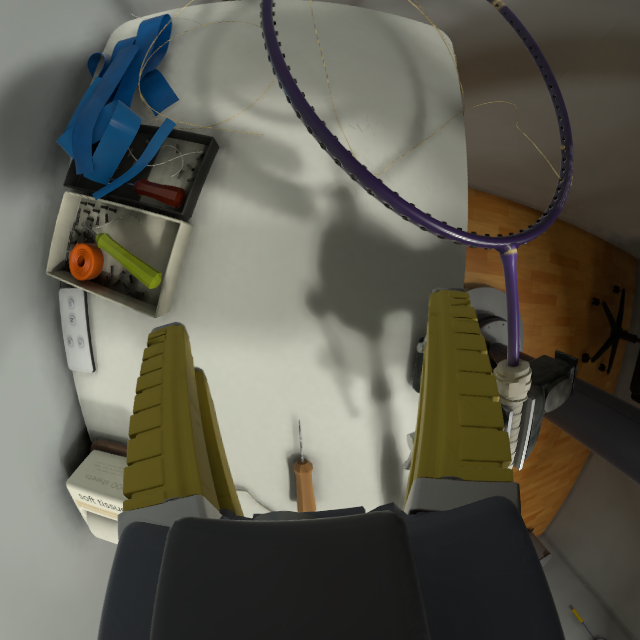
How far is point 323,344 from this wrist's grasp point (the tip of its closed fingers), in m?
0.100

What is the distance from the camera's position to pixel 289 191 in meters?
0.216

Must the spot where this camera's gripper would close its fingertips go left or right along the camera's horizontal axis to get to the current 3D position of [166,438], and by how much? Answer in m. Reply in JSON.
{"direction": "left", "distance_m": 0.039}

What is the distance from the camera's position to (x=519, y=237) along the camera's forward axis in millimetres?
117

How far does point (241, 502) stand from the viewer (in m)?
0.274

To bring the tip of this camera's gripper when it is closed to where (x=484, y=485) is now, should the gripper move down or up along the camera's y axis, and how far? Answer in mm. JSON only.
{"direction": "down", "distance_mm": 25}

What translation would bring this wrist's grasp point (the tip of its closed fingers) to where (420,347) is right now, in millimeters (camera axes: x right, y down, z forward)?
(85, 11, 69)

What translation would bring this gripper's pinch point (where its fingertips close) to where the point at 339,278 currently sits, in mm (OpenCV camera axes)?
(22, -45, 89)

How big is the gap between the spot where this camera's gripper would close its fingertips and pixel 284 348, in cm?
10.0

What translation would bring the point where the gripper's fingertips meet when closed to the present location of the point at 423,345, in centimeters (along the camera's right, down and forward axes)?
(8.7, 1.0, 6.7)

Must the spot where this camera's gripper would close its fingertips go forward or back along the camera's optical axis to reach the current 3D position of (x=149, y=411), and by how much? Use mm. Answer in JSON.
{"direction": "back", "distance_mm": 67}

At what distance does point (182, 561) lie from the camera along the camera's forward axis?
2.3cm

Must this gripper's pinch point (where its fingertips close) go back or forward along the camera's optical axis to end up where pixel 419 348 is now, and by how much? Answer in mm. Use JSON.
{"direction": "forward", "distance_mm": 70}

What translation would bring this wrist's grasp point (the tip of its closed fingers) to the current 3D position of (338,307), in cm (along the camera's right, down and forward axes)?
(2.1, -2.1, 9.4)

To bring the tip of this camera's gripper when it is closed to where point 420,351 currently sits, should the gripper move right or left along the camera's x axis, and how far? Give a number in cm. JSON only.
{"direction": "right", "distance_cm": 8.5}

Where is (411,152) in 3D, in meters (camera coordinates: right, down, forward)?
(0.083, -0.152, 0.219)

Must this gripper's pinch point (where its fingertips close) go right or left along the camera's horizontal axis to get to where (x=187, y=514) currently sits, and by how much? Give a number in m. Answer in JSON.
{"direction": "left", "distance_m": 0.024}
